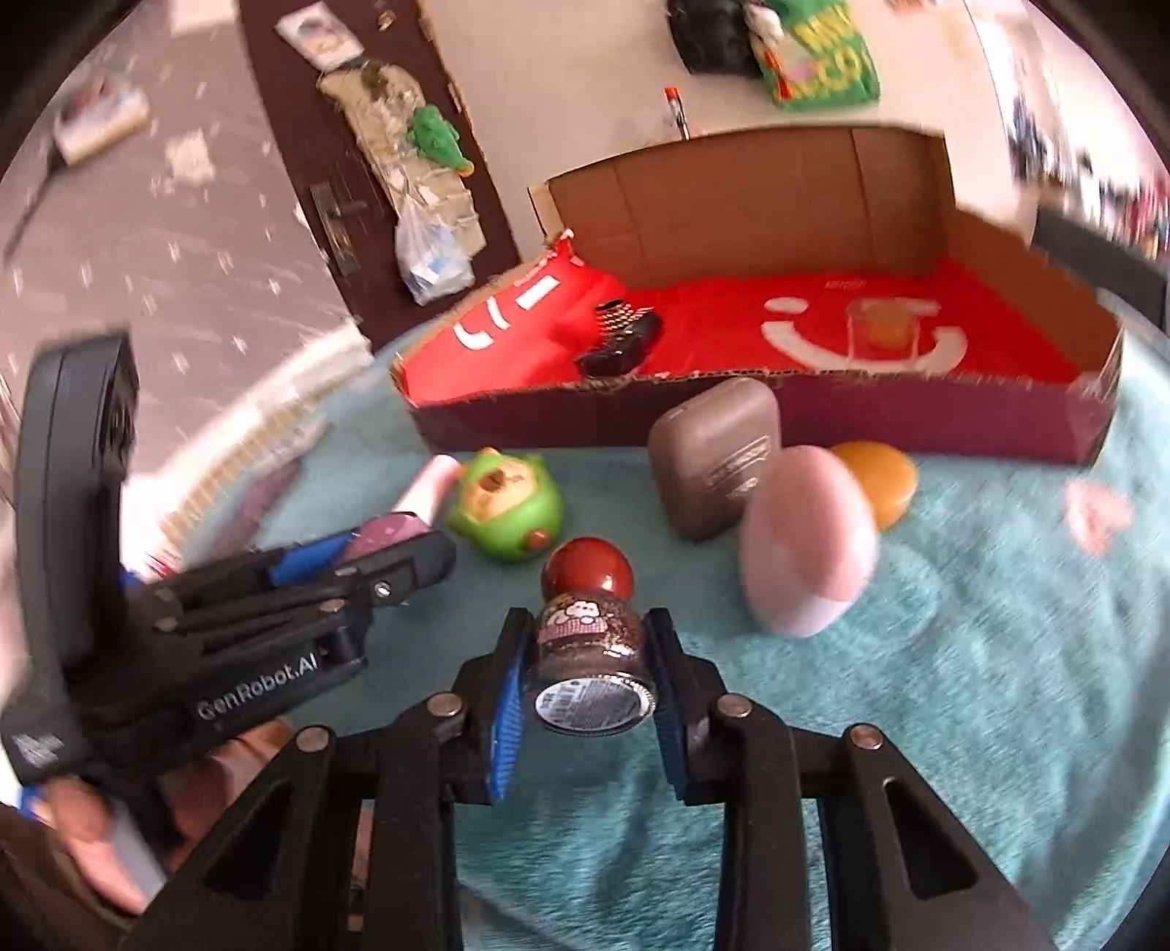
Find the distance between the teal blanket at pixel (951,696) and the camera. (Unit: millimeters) 81
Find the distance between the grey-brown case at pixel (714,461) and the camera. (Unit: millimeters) 131
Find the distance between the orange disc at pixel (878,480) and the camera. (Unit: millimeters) 123
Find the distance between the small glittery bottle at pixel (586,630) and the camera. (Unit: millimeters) 98
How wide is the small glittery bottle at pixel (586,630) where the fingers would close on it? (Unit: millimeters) 26
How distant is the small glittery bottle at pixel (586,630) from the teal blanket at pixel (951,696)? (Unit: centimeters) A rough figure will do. 10
